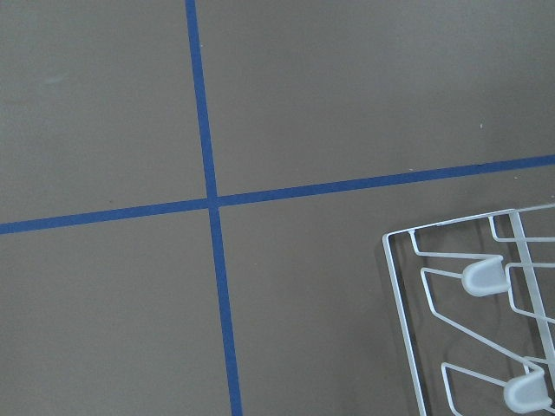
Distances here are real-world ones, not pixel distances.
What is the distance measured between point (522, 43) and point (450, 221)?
8.28 inches

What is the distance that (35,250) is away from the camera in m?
0.387

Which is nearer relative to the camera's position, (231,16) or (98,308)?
(98,308)

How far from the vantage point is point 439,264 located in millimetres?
391

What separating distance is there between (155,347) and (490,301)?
12.72 inches

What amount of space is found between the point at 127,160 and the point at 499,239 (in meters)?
0.374

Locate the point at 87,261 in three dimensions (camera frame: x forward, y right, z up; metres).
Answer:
(0.386, -0.183, -0.050)

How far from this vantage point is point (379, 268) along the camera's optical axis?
1.283 feet

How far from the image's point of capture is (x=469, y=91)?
41.4 centimetres

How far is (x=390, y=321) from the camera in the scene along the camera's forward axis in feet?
1.265

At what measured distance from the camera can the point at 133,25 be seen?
41.5cm

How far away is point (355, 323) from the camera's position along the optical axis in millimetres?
384

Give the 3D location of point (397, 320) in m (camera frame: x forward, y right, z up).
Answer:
(0.386, 0.115, -0.106)

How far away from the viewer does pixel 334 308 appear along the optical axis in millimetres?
386

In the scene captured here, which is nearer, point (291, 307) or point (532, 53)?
point (291, 307)

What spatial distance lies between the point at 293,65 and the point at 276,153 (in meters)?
0.095

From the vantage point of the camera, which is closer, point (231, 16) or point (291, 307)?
point (291, 307)

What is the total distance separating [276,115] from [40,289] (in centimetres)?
28.3

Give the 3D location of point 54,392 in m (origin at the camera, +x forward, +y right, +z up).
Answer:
(0.372, -0.207, -0.170)

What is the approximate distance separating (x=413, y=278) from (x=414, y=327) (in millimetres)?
46

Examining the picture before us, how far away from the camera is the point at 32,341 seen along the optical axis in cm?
37.7
